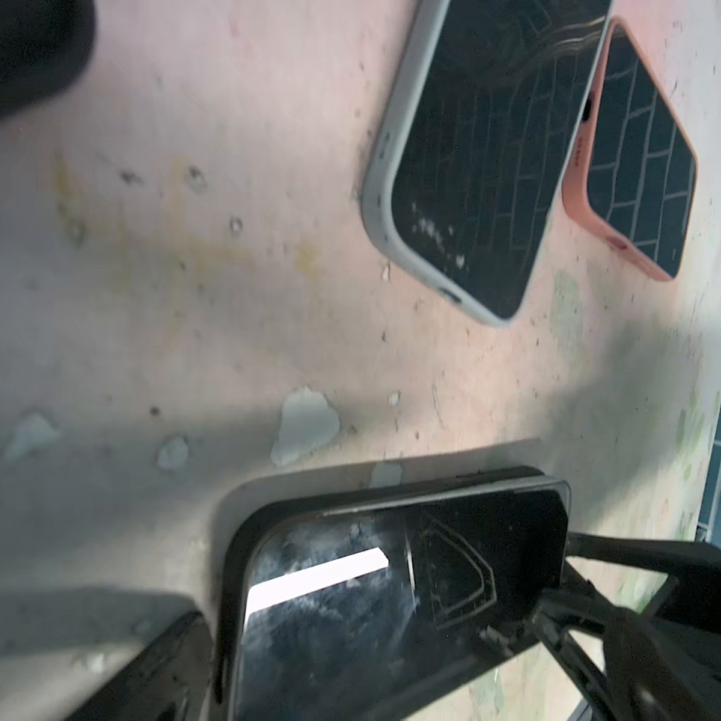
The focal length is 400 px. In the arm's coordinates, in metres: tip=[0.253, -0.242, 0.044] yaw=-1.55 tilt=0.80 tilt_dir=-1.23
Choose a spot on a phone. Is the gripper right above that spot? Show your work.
Phone: pixel (473, 143)
Going straight down, the gripper lands at: (338, 577)
Error right in the image ≈ 0.050 m
Error up in the image ≈ 0.110 m
Image right, in the arm's axes = (cos(yaw), sin(yaw)) = (cos(-1.55), sin(-1.55)) = (0.021, -1.000)
Image up, in the arm's axes = (-sin(yaw), cos(yaw)) = (1.000, 0.021)
Move = error right · image right + error up · image up = 0.050 · (0.021, -1.000) + 0.110 · (1.000, 0.021) = (0.111, -0.048) m
Target = tip + move = (0.253, -0.242) + (0.111, -0.048) = (0.364, -0.290) m
Distance to move = √(0.111² + (-0.048)²) = 0.121 m
Lined up (within 0.02 m)? 0.121 ≥ 0.02, so no
